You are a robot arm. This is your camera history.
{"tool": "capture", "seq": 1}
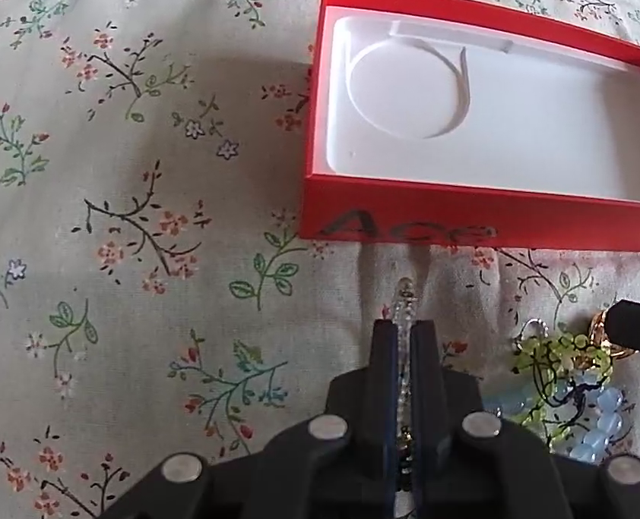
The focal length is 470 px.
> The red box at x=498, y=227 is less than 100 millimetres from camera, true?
No
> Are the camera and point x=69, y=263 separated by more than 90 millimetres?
Yes
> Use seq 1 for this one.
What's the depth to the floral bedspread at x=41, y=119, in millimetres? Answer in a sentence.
The distance between the lens and the floral bedspread at x=41, y=119 is 192 millimetres.
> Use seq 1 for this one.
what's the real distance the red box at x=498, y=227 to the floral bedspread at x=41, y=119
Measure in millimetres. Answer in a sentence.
The red box at x=498, y=227 and the floral bedspread at x=41, y=119 are 215 millimetres apart.
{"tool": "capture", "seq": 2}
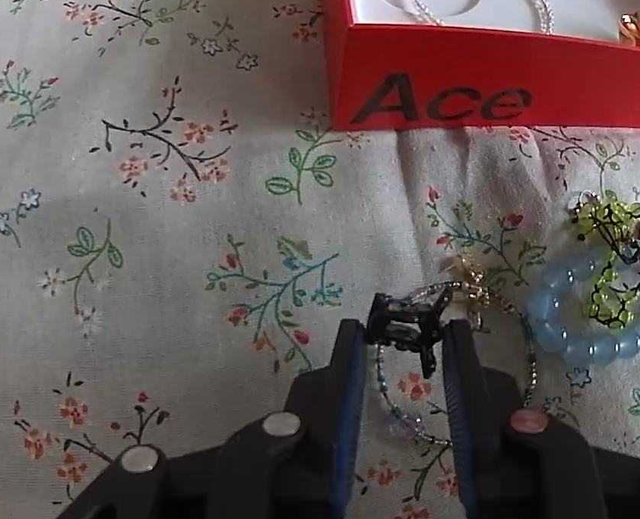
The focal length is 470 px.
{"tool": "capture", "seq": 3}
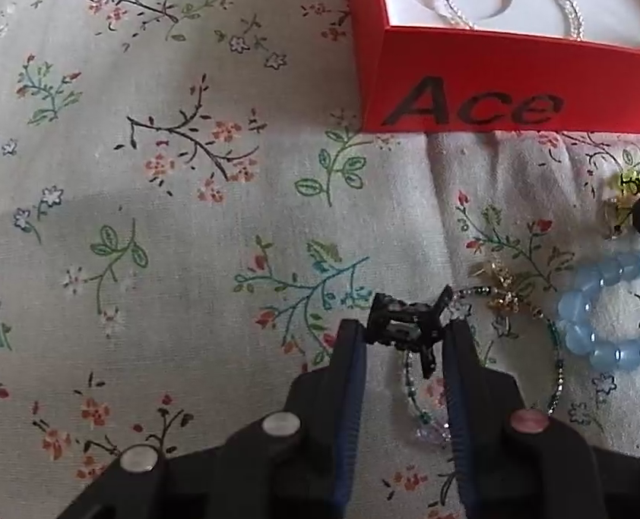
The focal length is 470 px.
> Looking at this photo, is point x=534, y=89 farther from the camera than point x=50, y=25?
No
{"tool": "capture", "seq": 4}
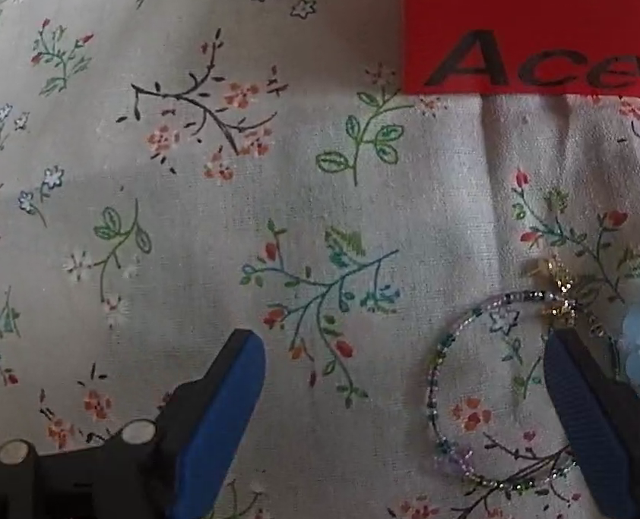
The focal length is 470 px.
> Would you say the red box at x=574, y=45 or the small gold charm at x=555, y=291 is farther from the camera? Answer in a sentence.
Between the red box at x=574, y=45 and the small gold charm at x=555, y=291, the greater distance from the camera belongs to the small gold charm.
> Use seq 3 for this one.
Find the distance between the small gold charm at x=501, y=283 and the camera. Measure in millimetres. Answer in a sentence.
Relative to the camera, the small gold charm at x=501, y=283 sits at a depth of 164 millimetres.
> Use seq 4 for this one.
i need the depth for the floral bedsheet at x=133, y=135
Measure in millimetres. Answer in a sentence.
The floral bedsheet at x=133, y=135 lies at roughly 146 millimetres from the camera.
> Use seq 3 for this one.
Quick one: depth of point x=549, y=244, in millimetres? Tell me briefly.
The camera's distance to point x=549, y=244 comes out to 162 millimetres.
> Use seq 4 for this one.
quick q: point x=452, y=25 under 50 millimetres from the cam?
No
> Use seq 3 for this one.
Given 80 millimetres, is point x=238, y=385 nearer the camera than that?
No
